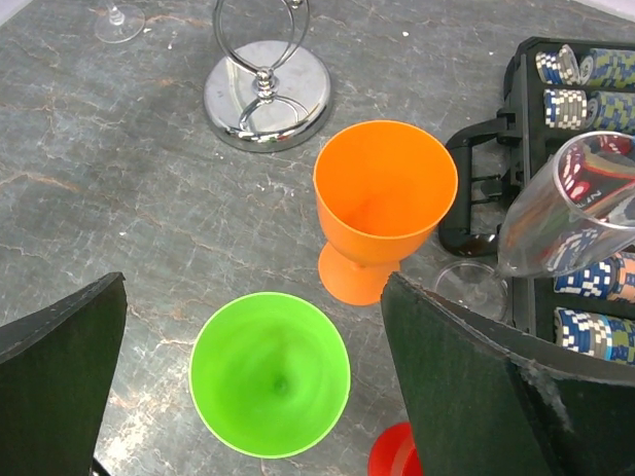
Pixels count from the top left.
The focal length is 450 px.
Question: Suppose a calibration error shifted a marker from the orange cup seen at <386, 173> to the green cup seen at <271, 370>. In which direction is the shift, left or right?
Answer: left

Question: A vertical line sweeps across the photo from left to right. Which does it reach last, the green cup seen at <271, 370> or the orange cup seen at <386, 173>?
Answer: the orange cup

